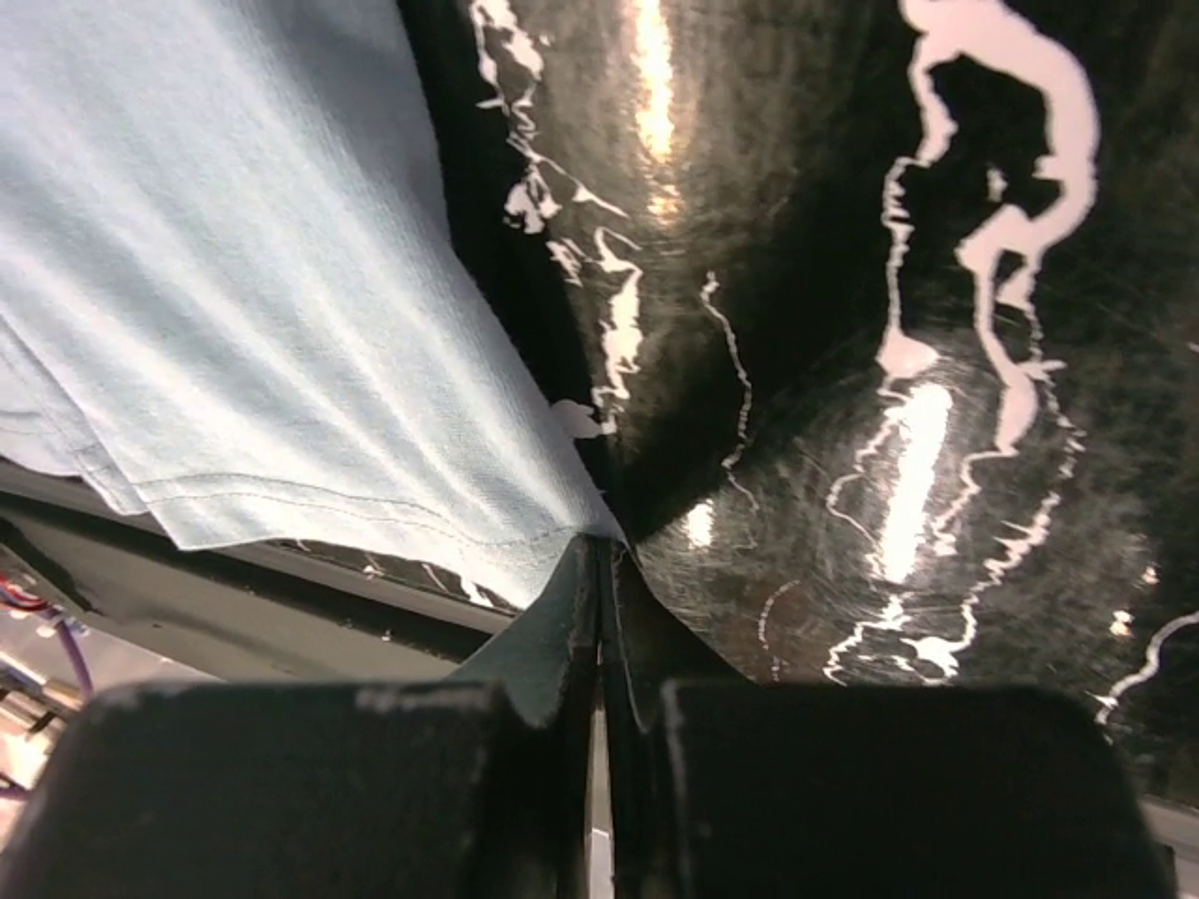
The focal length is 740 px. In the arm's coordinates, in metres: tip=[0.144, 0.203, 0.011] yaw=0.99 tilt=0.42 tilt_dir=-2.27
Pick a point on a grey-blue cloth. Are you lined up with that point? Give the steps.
Grey-blue cloth: pixel (251, 341)
Going straight down, the gripper lands at: (606, 538)
Gap right in the picture ≈ -0.070 m
Gap up in the picture ≈ 0.037 m
Picture right, in the arm's axes = (cos(yaw), sin(yaw)) = (cos(0.99), sin(0.99)) = (0.549, 0.836)
Picture up, in the arm's axes = (-sin(yaw), cos(yaw)) = (-0.836, 0.549)
Move = gap right · picture right + gap up · picture up = -0.070 · (0.549, 0.836) + 0.037 · (-0.836, 0.549) = (-0.069, -0.038) m
Goal = tip + move = (0.144, 0.203) + (-0.069, -0.038) = (0.075, 0.165) m
Distance to move = √((-0.069)² + (-0.038)²) = 0.079 m
Lined up (within 0.02 m)? 0.079 ≥ 0.02, so no
